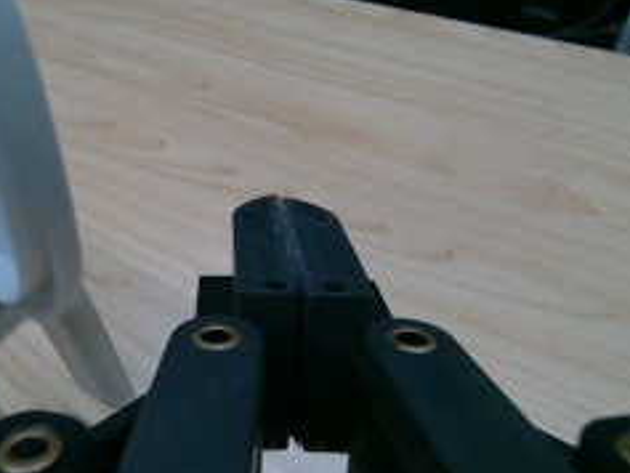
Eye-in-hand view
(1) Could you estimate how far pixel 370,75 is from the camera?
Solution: 39.0 cm
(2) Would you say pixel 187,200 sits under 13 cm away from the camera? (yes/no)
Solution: no
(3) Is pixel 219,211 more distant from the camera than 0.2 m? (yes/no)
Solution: yes
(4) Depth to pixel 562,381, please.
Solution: 22.8 cm
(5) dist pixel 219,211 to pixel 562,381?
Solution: 16.5 cm
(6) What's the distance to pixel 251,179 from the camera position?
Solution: 30.6 cm
